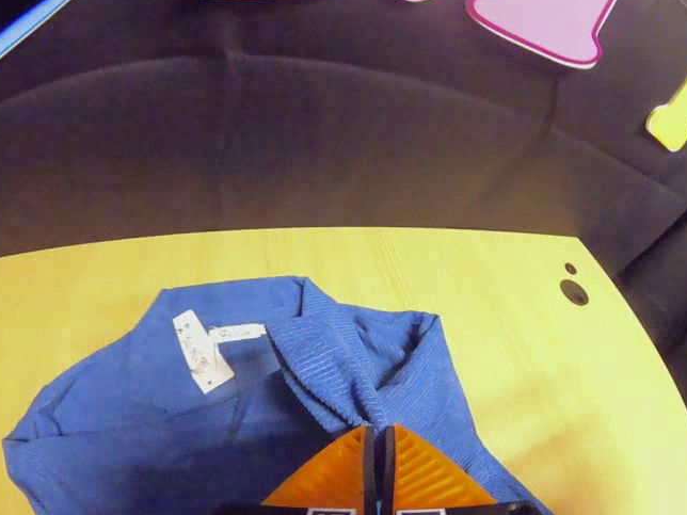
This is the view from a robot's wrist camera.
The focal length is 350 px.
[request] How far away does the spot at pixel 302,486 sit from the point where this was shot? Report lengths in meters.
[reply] 0.083 meters.
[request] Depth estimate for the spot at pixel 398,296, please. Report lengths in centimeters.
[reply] 38.8 centimeters.
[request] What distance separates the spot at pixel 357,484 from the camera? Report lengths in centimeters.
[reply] 8.3 centimeters.
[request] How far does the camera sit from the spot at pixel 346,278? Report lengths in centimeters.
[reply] 39.8 centimeters.
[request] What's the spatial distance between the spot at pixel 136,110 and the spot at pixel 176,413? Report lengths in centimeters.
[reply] 28.8 centimeters.
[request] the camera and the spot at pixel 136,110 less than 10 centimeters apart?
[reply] No.
